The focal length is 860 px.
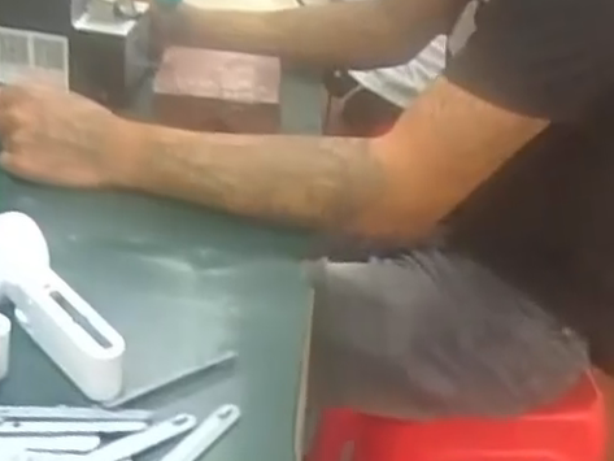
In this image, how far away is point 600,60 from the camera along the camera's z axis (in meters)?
0.693

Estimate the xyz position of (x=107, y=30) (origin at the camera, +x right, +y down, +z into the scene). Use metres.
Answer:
(-0.205, -0.205, 0.878)

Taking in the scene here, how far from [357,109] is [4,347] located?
1.148 meters

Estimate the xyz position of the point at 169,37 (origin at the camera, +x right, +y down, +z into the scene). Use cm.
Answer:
(-16.6, -23.3, 103.2)

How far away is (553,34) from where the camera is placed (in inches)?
26.84

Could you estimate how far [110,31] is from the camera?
877mm

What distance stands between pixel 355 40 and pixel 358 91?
1.381ft

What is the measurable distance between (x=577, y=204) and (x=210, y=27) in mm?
515

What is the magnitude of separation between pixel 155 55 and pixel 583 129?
552 mm

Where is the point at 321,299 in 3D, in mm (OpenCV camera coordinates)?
(14, 68, 841)

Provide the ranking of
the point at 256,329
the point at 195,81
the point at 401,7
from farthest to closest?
1. the point at 401,7
2. the point at 195,81
3. the point at 256,329

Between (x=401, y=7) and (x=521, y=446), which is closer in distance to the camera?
(x=521, y=446)

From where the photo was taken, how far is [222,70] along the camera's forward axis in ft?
3.073

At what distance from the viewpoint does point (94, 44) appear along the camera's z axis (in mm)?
880

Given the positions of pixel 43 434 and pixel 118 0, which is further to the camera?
pixel 118 0

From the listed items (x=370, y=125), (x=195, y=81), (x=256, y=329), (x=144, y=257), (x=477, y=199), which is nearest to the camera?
(x=256, y=329)

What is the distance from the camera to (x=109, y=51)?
883mm

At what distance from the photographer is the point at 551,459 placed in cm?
98.8

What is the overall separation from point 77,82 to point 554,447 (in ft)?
2.210

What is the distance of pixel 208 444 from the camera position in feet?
1.633

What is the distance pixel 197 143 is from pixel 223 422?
0.288 meters

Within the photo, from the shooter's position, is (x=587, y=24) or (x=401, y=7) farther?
(x=401, y=7)

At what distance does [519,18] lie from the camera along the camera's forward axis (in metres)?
0.693
